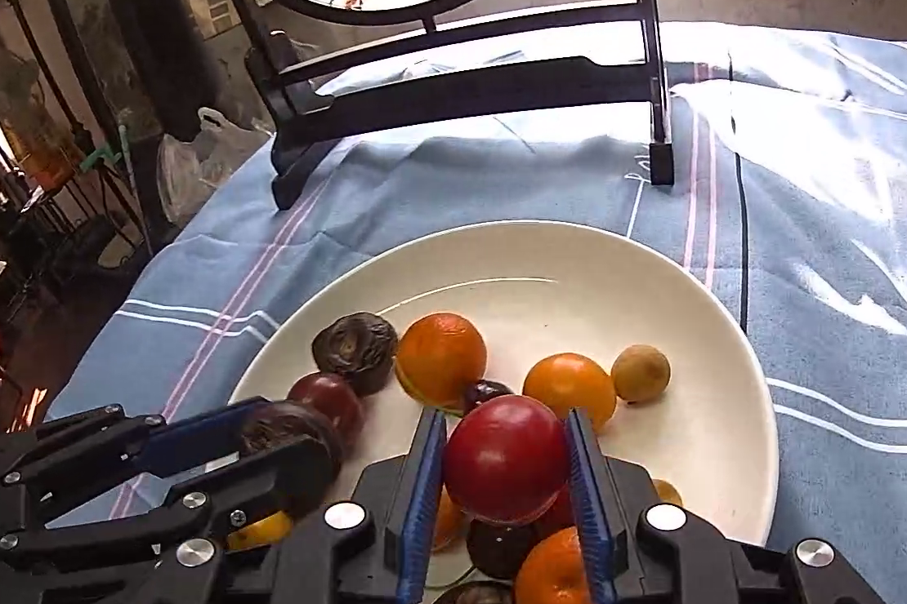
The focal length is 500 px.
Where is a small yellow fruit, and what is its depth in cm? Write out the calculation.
Pixel: (641, 371)
Edges: (641, 344), (641, 402)
Span in pixels = 402 - 344 = 58 px
Real span ≈ 2.4 cm
Depth = focal length · real span / span in pixels = 500 · 2.4 / 58 = 20.7 cm
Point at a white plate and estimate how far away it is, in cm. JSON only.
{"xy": [541, 290], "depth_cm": 26.2}
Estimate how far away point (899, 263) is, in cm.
22.9
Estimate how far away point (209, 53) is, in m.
1.25
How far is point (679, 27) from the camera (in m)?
0.49
